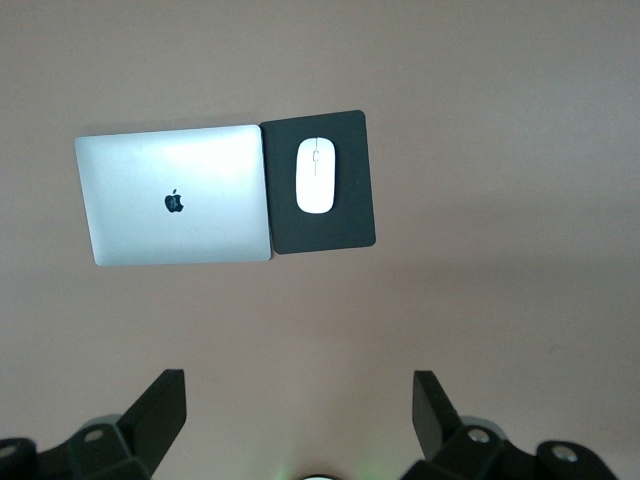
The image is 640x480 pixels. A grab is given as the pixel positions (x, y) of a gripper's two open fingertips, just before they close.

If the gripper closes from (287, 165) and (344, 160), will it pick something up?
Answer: Yes

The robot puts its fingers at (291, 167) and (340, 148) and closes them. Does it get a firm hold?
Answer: Yes

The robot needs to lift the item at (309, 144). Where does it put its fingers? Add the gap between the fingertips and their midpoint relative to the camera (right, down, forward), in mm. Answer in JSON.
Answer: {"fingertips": [[291, 176], [340, 176]], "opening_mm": 75, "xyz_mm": [-11, -104, 595]}

